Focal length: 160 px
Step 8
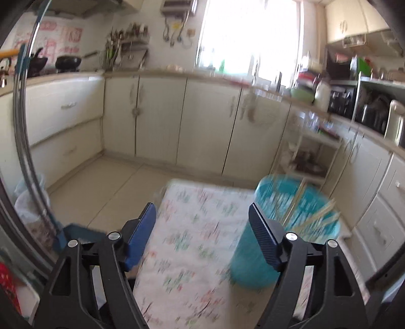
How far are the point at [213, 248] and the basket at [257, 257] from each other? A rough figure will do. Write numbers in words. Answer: one hundred twenty-four millimetres
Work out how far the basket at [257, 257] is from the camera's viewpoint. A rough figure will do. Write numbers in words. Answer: one hundred forty-nine millimetres
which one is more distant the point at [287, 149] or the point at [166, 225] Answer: the point at [287, 149]
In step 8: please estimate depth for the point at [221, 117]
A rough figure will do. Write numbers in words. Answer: one thousand eleven millimetres
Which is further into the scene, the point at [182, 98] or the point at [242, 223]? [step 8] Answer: the point at [182, 98]
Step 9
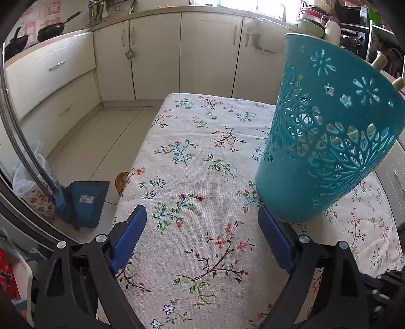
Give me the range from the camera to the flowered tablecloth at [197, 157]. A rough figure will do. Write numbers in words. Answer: one hundred ninety-three millimetres
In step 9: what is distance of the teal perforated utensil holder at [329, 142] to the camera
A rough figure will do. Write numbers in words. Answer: seventy millimetres
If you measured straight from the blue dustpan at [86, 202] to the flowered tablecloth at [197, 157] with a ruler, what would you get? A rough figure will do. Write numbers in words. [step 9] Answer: six hundred thirty-one millimetres
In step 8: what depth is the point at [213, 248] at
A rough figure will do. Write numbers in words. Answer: two hundred fifty-six millimetres
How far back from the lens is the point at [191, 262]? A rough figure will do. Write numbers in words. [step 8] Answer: two hundred twenty-four millimetres
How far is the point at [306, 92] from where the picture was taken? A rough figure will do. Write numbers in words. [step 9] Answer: seventy-two millimetres
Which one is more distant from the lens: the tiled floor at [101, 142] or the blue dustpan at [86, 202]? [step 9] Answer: the tiled floor
